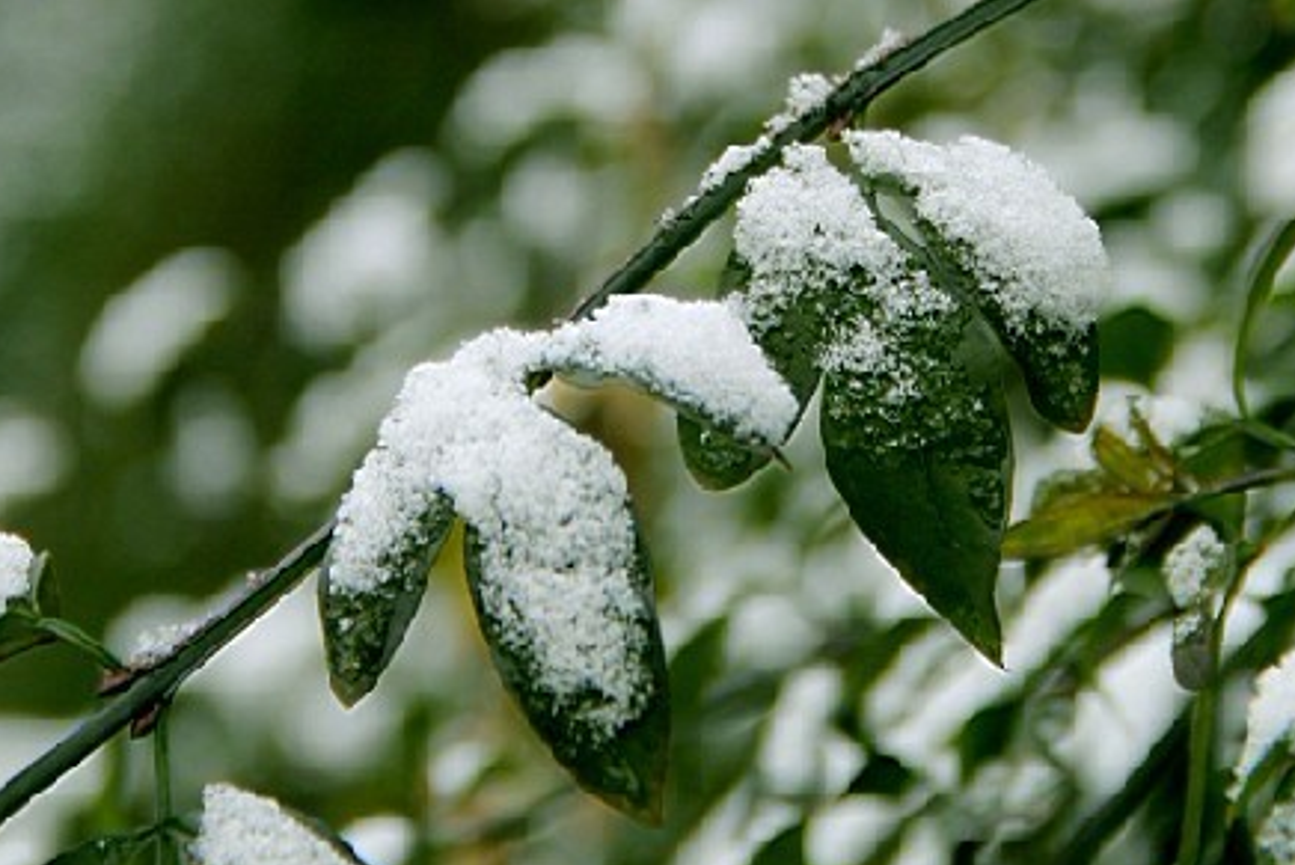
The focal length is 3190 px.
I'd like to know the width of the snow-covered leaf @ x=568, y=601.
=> 1.1 centimeters
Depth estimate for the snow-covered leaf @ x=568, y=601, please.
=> 19.8 centimeters
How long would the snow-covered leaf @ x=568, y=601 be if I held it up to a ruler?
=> 2.7 centimeters
